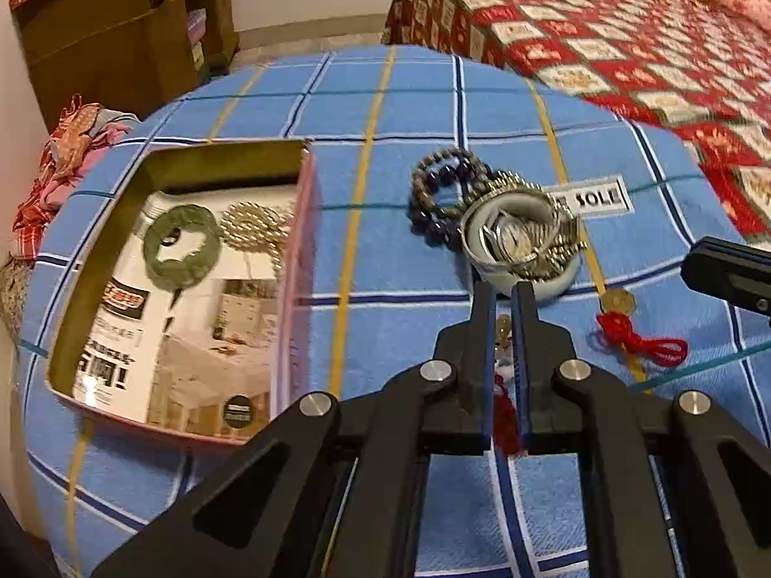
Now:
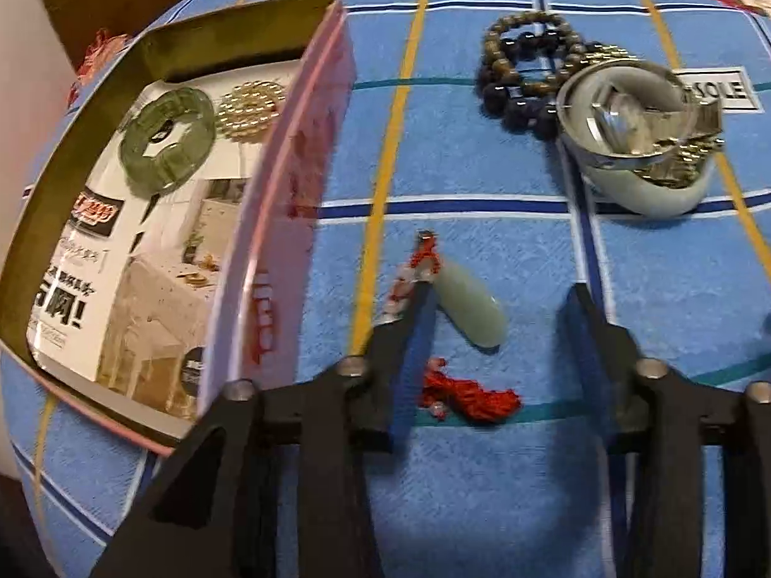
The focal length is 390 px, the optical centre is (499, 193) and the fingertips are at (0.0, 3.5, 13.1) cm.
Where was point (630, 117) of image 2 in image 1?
[513, 233]
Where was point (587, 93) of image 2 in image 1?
[481, 219]
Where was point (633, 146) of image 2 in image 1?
[512, 254]
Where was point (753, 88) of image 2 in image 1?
[627, 193]
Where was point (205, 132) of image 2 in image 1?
[215, 243]
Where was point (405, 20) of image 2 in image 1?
[356, 152]
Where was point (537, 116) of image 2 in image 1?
[449, 234]
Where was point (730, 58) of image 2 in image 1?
[610, 169]
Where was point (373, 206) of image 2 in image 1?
[340, 298]
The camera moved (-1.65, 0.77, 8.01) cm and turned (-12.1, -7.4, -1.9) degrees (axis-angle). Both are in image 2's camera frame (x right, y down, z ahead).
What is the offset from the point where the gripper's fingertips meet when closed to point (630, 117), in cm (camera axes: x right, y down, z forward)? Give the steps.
In image 1: (513, 233)
Lens distortion: too large to triangulate
Depth ≈ 15.1 cm
Right of the camera ≈ 5.3 cm
Down from the camera ≈ -3.1 cm
From the fingertips = (right, down, depth) - fingertips = (5.3, -3.1, 15.1) - (0.0, 3.5, 13.1) = (5.3, -6.6, 2.0) cm
Between the fingers? no
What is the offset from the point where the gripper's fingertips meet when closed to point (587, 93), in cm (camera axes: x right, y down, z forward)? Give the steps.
In image 1: (481, 219)
Lens distortion: small
Without the rotation = (481, 219) rotated by (12.1, 7.4, 1.9) degrees = (532, 136)
Disparity in x = 532 - 587 = -55 px
Pixels from centre = 532 - 499 = 33 px
Depth = (focal length · move right - pixels from centre · move ahead) / disparity = (390 · (-1.65) - 33 · 8.01) / (-55) = (-643.5 - 264.33) / (-55) = -907.83 / (-55) = 16.5 cm
Right of the camera ≈ 3.9 cm
Down from the camera ≈ -4.4 cm
From the fingertips = (right, down, depth) - fingertips = (3.9, -4.4, 16.5) - (0.0, 3.5, 13.1) = (3.9, -7.9, 3.4) cm
Between the fingers? no
